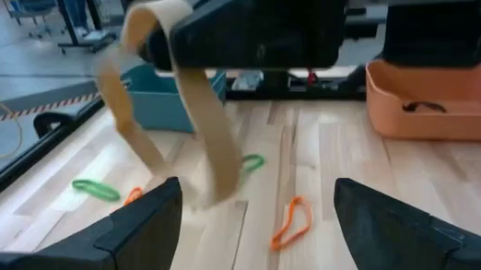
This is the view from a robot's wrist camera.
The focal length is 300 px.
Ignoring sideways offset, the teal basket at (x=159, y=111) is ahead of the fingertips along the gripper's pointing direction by 15.2 inches.
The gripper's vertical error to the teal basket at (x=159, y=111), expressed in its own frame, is 2.8 inches down.
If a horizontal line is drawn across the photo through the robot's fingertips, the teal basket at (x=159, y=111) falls above it.
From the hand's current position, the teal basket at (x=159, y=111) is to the left.
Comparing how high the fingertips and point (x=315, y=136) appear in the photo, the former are lower.
